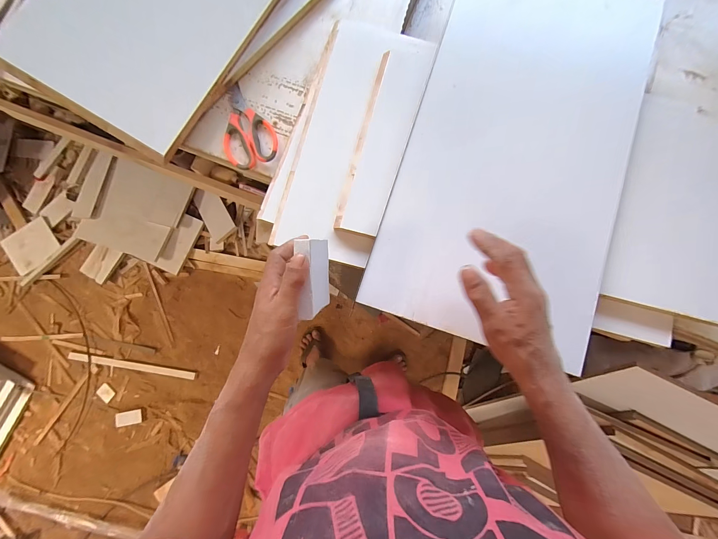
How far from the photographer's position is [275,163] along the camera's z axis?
50.0cm

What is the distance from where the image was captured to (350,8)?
1.776 feet

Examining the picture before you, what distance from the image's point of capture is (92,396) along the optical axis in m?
1.209

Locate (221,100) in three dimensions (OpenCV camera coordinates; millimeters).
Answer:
(-232, -286, 519)

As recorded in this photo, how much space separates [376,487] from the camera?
22.6cm

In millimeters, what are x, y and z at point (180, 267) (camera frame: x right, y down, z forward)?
(-727, -9, 1247)

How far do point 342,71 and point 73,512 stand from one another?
173.5cm

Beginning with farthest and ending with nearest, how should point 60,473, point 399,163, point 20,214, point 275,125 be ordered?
point 20,214 > point 60,473 > point 275,125 > point 399,163

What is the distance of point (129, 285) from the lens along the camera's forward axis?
50.25 inches

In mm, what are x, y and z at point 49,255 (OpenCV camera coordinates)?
(-1308, -59, 1299)

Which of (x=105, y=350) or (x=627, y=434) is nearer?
(x=627, y=434)

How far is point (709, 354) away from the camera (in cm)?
54.2

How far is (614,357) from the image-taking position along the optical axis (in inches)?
42.37

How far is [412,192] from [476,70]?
19.4 centimetres

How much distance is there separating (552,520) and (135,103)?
2.891 feet

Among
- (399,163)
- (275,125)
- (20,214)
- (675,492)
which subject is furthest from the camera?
(20,214)

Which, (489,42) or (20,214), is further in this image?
(20,214)

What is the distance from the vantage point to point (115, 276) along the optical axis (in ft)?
4.168

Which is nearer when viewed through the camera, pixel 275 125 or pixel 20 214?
pixel 275 125

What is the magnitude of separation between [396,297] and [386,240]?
0.077 meters

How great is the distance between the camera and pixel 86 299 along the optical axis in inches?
50.65

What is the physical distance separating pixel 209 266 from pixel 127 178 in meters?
0.462

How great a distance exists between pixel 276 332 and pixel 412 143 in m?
0.309
